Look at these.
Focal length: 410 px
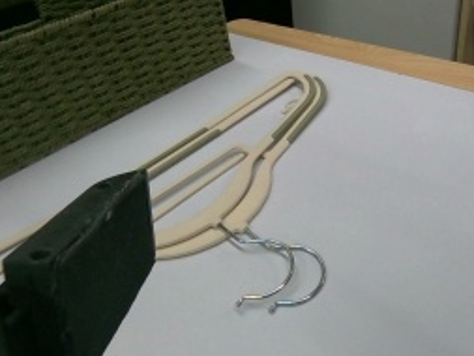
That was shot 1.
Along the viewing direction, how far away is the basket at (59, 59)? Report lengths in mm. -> 426
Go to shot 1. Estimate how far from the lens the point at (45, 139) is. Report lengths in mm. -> 448
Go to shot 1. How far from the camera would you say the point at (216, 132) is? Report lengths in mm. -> 420
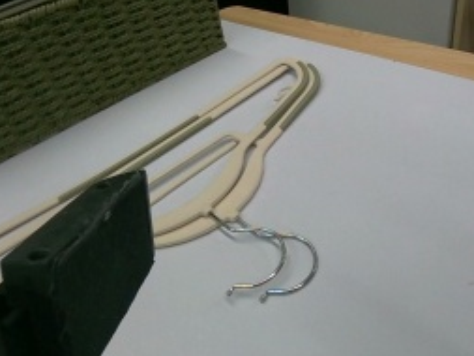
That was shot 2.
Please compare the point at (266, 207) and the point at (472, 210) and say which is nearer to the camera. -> point at (472, 210)
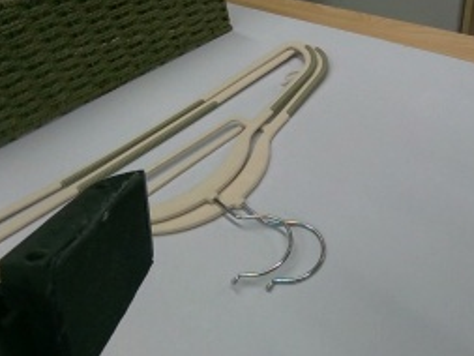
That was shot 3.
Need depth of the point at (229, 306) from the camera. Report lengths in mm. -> 241
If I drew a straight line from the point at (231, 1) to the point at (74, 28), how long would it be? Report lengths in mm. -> 316
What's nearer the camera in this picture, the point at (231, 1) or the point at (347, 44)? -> point at (347, 44)
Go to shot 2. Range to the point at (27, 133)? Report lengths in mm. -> 438
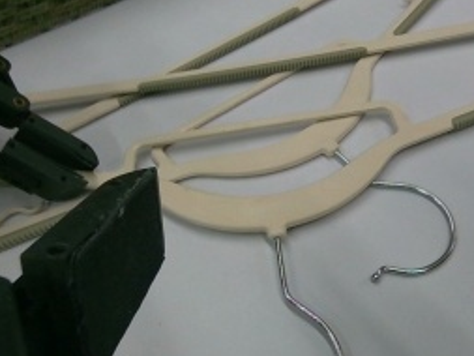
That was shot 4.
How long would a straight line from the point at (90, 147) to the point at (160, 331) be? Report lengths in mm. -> 109
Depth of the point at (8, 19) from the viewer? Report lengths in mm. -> 328
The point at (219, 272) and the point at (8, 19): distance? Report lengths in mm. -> 273
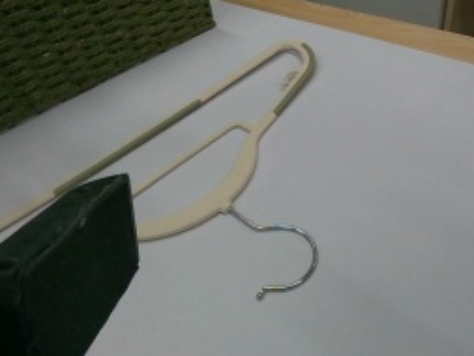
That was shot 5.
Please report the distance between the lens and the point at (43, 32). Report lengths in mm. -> 402
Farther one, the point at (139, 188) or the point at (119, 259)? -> point at (139, 188)
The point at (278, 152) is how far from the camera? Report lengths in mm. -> 321
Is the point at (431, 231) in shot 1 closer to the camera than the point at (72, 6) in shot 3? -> Yes
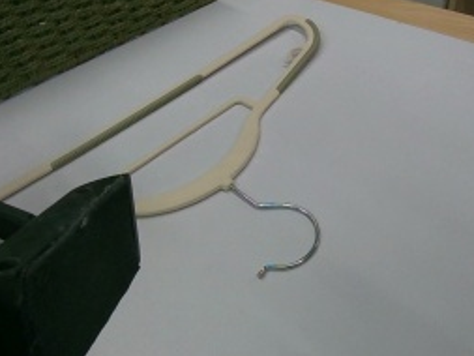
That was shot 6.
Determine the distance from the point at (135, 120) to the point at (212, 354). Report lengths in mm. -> 212
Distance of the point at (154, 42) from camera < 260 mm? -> No
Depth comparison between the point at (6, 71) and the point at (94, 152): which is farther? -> point at (6, 71)
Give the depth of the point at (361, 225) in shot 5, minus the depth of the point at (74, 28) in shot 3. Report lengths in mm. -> -166
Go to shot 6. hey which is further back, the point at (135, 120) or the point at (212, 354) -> point at (135, 120)
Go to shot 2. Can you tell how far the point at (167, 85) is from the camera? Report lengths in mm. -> 499
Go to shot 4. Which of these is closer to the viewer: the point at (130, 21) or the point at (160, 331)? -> point at (160, 331)
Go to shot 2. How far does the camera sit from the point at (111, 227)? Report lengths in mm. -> 80
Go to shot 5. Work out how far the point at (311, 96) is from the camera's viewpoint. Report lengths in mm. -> 370
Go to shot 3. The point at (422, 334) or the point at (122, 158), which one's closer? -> point at (422, 334)
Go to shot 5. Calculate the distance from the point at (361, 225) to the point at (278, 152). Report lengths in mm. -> 96
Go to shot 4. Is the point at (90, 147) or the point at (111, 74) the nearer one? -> point at (90, 147)
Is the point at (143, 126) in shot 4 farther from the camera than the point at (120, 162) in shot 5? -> No
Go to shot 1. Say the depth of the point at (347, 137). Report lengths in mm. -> 371
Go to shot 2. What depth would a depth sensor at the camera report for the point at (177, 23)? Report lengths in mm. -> 494
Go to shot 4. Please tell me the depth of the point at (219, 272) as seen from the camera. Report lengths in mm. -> 184
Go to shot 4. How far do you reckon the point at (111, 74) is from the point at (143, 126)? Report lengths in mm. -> 65
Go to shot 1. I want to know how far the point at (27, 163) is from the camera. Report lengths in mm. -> 446
